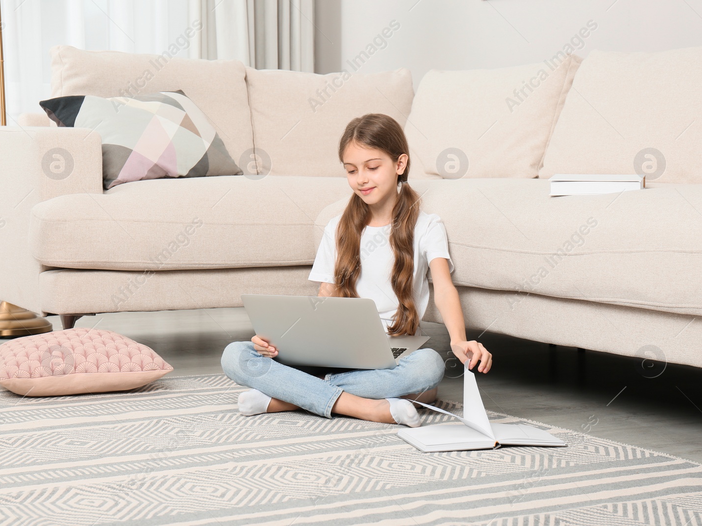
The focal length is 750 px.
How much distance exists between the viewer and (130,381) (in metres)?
1.73

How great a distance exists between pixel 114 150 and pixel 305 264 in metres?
0.66

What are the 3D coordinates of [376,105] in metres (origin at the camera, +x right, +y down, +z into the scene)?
(0.10, -0.60, 2.84)

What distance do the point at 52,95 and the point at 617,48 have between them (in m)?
1.93

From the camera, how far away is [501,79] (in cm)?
243

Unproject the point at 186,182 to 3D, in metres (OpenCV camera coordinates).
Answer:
(-0.46, -0.23, 2.11)

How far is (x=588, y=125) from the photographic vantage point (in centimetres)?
209

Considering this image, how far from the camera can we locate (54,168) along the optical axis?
2.01 m

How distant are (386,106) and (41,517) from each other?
2.14m

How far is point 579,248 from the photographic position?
145 cm

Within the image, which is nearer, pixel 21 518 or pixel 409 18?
pixel 21 518

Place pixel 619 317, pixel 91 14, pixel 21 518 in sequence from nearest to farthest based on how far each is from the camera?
pixel 21 518 → pixel 619 317 → pixel 91 14

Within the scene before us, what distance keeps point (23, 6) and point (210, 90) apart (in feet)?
3.56

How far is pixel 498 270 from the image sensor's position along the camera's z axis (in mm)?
1614

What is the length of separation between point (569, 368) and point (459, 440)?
0.91 m

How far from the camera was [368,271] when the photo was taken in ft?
5.71

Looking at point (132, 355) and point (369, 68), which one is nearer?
point (132, 355)

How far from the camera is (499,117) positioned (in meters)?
2.37

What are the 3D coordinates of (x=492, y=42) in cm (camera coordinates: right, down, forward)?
(58, -91, 308)

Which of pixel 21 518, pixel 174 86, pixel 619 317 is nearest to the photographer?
pixel 21 518

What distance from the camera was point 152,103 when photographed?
2.39 meters

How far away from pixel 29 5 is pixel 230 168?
4.49 ft
